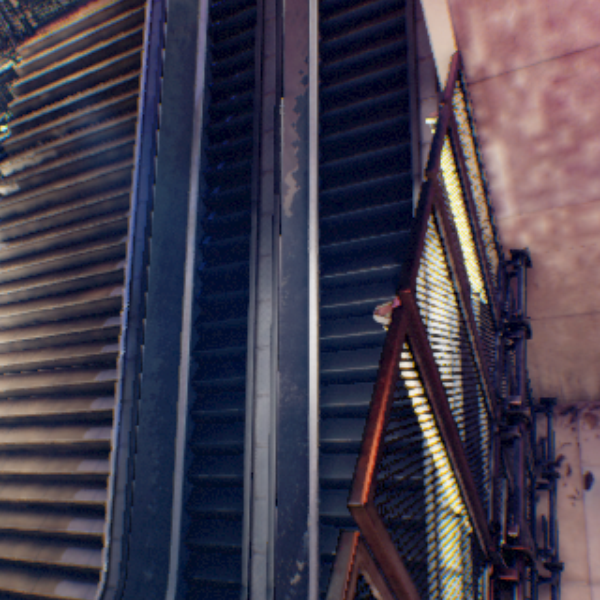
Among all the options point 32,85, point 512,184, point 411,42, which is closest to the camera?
point 512,184

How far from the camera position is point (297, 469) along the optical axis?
677 centimetres

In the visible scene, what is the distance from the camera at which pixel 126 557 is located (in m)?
6.76

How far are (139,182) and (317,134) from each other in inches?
102

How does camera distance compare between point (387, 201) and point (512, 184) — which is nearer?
point (512, 184)

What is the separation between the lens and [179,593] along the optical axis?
296 inches

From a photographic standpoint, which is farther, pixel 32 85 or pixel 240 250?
pixel 32 85

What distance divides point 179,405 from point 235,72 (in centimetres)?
554

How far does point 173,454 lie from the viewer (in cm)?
782

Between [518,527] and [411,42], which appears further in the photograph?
[411,42]

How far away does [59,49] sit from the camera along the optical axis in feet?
37.3

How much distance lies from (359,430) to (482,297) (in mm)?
2477

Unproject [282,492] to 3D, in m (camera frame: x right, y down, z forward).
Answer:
(-0.21, 2.10, 6.38)

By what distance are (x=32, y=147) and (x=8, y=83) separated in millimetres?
1911

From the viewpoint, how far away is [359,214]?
8.04 meters

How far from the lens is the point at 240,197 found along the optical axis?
914 centimetres

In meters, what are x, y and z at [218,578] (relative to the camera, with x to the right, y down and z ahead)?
(-1.06, 3.58, 7.39)

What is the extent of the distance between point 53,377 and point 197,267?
116 inches

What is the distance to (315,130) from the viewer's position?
851 cm

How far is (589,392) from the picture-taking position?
8.04m

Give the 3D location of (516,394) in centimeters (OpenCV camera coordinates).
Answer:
(191, 86, 545)

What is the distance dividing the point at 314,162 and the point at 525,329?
372 cm

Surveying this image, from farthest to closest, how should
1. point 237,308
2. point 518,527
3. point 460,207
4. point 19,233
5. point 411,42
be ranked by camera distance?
1. point 19,233
2. point 237,308
3. point 411,42
4. point 460,207
5. point 518,527
